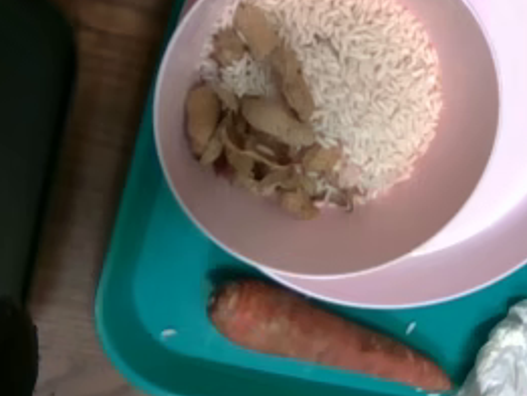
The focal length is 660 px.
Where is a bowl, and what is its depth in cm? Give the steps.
Position in the image: (344, 243)
Opposite edges: (154, 108), (497, 108)
Span in the image = 497 - 154 = 343 px
True span ≈ 12.1 cm
Distance from the camera = focal length * true span / span in the image = 660 * 12.1 / 343 = 23.3 cm
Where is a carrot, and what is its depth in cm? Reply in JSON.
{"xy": [267, 320], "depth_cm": 26.6}
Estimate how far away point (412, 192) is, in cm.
25.7
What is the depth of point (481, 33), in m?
0.230
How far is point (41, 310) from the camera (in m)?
0.282
